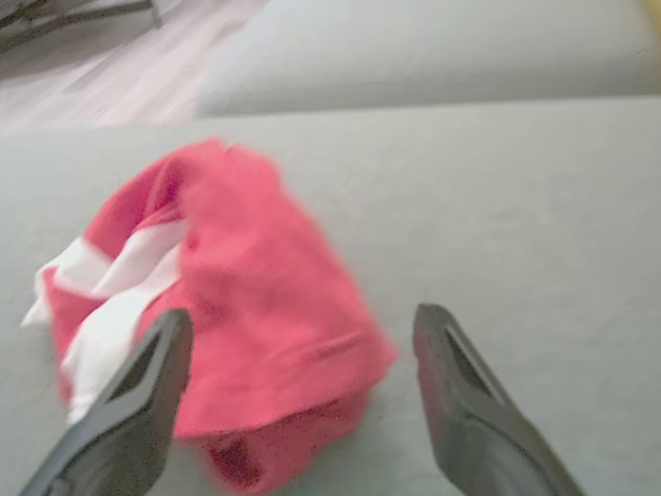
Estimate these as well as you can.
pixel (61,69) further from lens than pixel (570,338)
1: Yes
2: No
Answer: 1: Yes
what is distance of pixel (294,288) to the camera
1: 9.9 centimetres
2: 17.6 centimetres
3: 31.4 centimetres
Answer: 2: 17.6 centimetres
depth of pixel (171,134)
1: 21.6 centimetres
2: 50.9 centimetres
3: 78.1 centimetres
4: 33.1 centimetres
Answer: 2: 50.9 centimetres
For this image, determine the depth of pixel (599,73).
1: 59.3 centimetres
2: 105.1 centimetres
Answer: 1: 59.3 centimetres
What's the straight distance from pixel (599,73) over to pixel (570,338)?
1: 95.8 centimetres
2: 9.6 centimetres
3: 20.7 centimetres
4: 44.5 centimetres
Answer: 4: 44.5 centimetres
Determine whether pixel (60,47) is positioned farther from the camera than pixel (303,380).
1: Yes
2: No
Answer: 1: Yes
